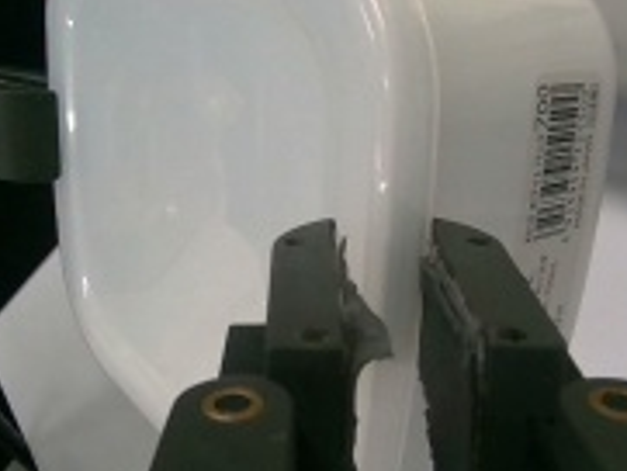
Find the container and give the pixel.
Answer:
(278, 88)

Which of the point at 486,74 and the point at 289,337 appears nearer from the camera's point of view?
the point at 289,337

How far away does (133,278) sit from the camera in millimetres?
188

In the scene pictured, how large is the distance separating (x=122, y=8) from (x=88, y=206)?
0.182 ft

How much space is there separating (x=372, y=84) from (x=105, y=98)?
111mm

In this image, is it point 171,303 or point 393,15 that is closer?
point 393,15

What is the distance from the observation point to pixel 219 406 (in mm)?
65

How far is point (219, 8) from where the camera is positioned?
0.128 metres

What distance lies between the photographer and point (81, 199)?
0.202m

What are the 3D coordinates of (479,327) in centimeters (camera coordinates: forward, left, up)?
(7.2, -1.6, -0.9)

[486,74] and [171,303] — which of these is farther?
[171,303]

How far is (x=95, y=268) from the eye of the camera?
7.95 inches

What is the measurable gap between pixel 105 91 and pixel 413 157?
115mm

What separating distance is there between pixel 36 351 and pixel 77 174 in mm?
313

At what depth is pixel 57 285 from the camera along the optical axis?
0.509 meters

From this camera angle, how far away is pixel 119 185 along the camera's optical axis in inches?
7.30

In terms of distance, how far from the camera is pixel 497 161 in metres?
0.107

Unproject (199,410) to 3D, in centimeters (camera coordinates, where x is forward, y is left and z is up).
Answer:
(6.4, 1.0, -1.5)
